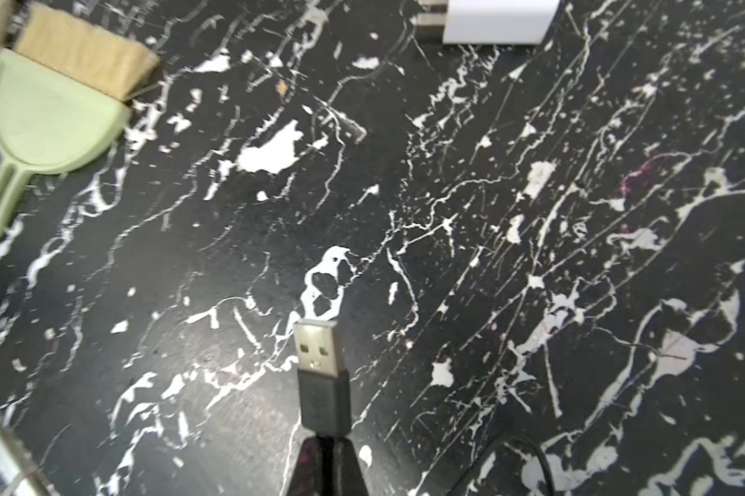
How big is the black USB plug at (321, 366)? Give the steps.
Real span ≈ 2.7 cm
Opposite edges: (318, 320), (327, 436)
Span in pixels = √((327 − 318)² + (436 − 320)²) = 116 px
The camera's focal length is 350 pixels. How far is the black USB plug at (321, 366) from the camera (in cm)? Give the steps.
Distance = focal length × real span / span in pixels = 350 × 2.7 / 116 = 8.1 cm
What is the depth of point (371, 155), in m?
0.196
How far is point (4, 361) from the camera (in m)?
0.216
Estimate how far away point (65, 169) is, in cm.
23.0
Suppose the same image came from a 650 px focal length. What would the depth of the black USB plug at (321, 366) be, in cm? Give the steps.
Distance = focal length × real span / span in pixels = 650 × 2.7 / 116 = 15.1 cm
